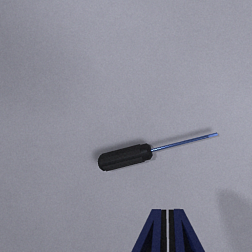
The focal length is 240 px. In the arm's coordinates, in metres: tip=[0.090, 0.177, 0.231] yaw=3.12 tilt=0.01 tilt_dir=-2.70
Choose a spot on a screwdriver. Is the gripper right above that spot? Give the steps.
Screwdriver: pixel (136, 154)
Where the gripper would land: (164, 123)
Error right in the picture ≈ -0.030 m
Error up in the picture ≈ -0.029 m
Picture right, in the arm's axes = (cos(yaw), sin(yaw)) = (cos(3.12), sin(3.12)) = (-1.000, 0.022)
Picture up, in the arm's axes = (-sin(yaw), cos(yaw)) = (-0.022, -1.000)
Move = error right · picture right + error up · picture up = -0.030 · (-1.000, 0.022) + (-0.029) · (-0.022, -1.000) = (0.031, 0.028) m
Target = tip + move = (0.090, 0.177) + (0.031, 0.028) = (0.121, 0.205) m
Length of the move = √(0.031² + 0.028²) = 0.042 m
Lined up (within 0.02 m)? 0.042 ≥ 0.02, so no
